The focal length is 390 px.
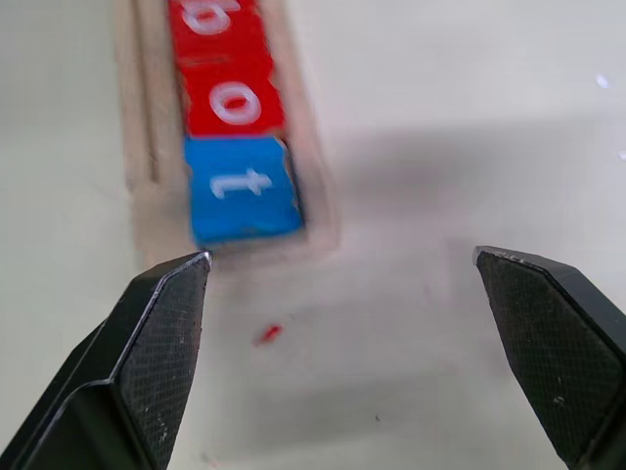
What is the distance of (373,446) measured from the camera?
104 millimetres

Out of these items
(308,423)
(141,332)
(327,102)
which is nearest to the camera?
(141,332)

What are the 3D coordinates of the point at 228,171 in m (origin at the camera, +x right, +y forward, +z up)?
(-0.024, 0.114, 0.019)

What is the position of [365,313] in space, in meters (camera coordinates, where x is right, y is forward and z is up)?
(0.017, 0.115, -0.023)

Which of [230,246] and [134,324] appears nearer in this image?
[134,324]

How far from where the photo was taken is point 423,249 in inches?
4.82

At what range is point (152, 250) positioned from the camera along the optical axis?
11.2 centimetres

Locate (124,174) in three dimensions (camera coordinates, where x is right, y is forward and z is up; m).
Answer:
(-0.057, 0.119, 0.019)

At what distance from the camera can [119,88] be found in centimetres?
12.5

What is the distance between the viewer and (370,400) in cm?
10.8

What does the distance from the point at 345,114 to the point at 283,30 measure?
1.53 inches

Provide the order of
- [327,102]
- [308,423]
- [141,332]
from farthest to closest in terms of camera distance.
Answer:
[327,102]
[308,423]
[141,332]

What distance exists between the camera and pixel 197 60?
0.124 m

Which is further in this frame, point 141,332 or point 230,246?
point 230,246

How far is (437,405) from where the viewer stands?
0.105 meters

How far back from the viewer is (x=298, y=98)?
0.427 feet

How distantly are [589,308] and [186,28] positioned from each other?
13.5 centimetres

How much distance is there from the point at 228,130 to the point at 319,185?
3.3cm

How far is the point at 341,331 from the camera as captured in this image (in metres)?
0.113

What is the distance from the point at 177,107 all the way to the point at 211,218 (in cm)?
4.2

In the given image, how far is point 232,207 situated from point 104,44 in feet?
0.259

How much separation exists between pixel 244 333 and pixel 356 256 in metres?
0.041

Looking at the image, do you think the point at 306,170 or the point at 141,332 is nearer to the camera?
the point at 141,332
